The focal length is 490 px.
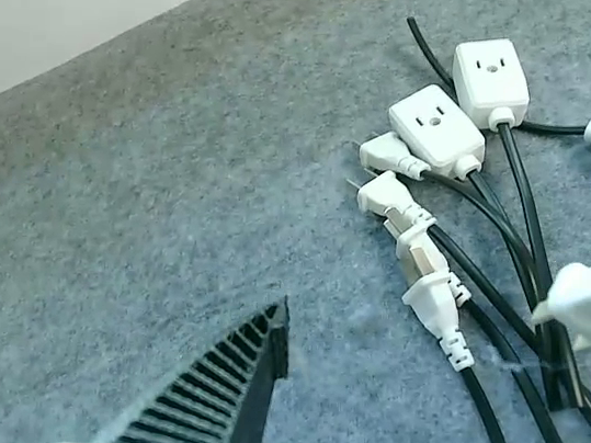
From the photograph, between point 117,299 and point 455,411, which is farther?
point 117,299

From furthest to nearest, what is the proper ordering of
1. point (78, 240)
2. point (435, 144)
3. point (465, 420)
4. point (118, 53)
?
point (118, 53), point (78, 240), point (435, 144), point (465, 420)

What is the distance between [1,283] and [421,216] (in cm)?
30.0

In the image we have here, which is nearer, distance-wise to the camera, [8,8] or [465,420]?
[465,420]

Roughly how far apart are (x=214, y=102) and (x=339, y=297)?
0.223m

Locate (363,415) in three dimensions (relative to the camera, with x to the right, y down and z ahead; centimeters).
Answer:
(3.1, 8.8, 22.2)

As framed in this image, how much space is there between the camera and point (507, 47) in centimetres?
29.6

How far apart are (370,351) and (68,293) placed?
0.210 m

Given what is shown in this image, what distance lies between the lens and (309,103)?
1.228ft

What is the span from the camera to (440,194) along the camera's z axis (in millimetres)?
286

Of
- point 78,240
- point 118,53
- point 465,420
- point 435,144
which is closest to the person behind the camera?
point 465,420

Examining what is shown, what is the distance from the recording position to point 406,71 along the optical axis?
0.360 metres

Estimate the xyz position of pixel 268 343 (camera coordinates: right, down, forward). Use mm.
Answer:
(-6, 29, 115)

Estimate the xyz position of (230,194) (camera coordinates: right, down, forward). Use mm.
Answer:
(-45, -18, 344)

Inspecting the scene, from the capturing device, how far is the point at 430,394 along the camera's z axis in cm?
21.9

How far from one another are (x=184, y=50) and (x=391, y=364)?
0.370 metres

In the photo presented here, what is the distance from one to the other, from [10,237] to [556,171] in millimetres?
387

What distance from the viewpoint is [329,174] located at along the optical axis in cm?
32.5

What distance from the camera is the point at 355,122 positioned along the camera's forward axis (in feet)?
1.138

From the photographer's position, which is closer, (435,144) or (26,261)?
(435,144)

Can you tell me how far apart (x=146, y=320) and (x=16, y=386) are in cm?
8.6

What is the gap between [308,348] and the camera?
0.252 m

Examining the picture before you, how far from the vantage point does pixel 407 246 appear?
249mm
